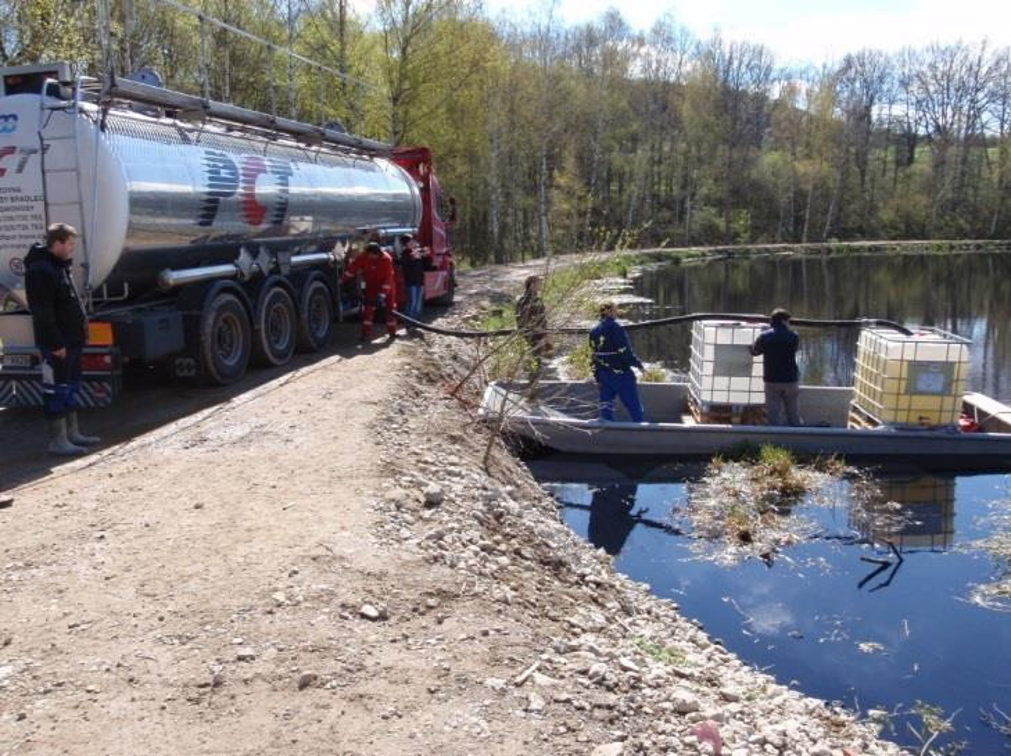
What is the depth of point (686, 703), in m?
4.723
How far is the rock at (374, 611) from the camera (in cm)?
500.2
